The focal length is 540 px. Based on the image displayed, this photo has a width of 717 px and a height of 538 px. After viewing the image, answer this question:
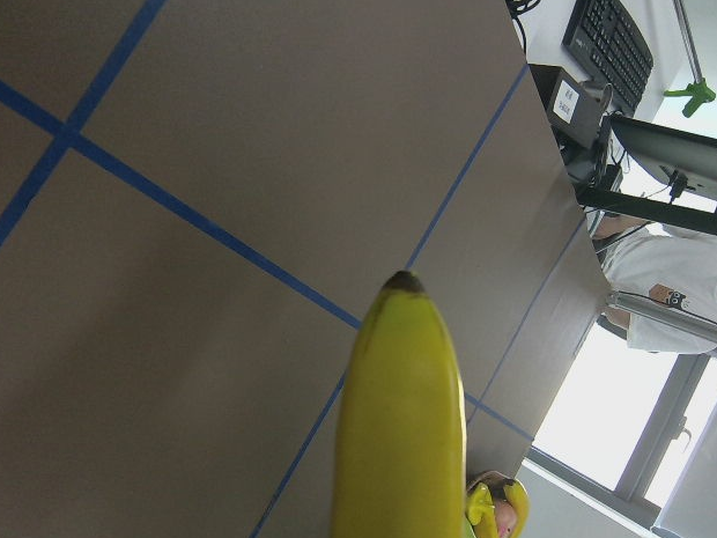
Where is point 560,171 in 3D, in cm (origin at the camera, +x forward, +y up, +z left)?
(85.6, 15.5, -32.1)

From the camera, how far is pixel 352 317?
0.596 meters

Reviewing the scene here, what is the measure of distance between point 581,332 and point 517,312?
38.0 centimetres

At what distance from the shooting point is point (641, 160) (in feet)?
3.240

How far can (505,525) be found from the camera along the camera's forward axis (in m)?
1.006

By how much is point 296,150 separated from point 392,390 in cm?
36.2

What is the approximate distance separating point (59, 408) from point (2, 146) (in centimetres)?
18.8

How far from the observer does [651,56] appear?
47.69 inches

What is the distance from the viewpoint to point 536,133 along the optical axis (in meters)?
0.758

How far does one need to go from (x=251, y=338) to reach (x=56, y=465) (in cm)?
18.1

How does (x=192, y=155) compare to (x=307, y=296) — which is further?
(x=307, y=296)

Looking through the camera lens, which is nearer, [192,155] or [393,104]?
[192,155]

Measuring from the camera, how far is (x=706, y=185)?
37.91 inches

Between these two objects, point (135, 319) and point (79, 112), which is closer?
point (79, 112)

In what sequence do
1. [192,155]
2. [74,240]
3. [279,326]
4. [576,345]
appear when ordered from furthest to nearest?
1. [576,345]
2. [279,326]
3. [192,155]
4. [74,240]

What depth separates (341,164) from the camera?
0.507 metres

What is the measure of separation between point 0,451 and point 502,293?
0.687 m

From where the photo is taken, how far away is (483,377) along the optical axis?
2.991 ft

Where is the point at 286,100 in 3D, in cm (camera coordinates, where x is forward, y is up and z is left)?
(43.8, 13.8, 5.9)

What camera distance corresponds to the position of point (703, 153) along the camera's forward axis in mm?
821

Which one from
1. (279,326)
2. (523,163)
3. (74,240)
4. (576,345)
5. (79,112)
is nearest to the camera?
(79,112)

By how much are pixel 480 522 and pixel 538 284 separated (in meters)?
0.431

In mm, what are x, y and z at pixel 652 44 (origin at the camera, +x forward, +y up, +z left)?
(1227, 513, -673)
